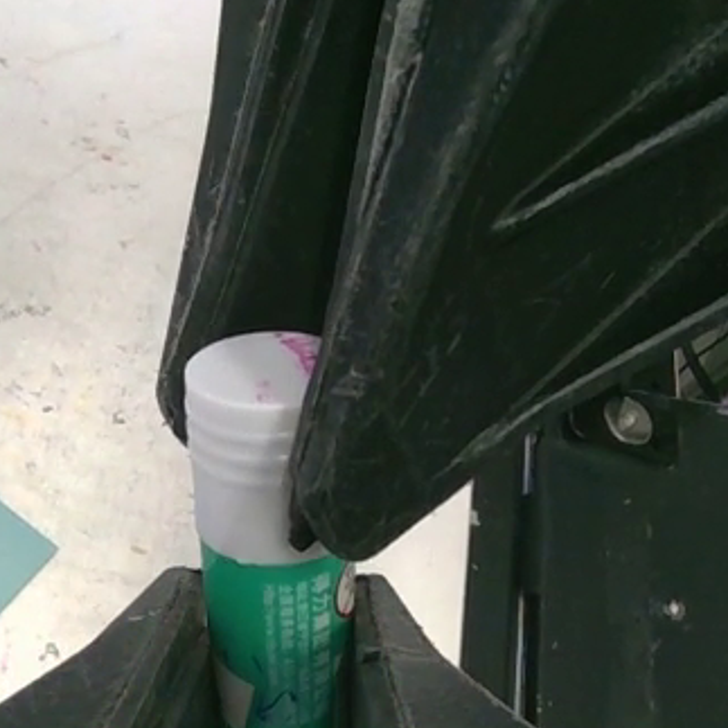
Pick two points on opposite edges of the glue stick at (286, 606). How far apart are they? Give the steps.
Actual size ≈ 1.8 cm
Edge pixels: (207, 614), (351, 600)
Size in pixels = √((351 - 207)² + (614 - 600)²) = 145 px
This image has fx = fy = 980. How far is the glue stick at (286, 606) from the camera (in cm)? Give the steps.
Distance = focal length · actual size / size in pixels = 980 · 1.8 / 145 = 12.2 cm
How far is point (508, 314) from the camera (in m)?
0.10
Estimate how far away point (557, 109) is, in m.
0.09
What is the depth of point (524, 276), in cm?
10.0
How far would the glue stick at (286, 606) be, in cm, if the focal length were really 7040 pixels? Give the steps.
Distance = focal length · actual size / size in pixels = 7040 · 1.8 / 145 = 87.4 cm
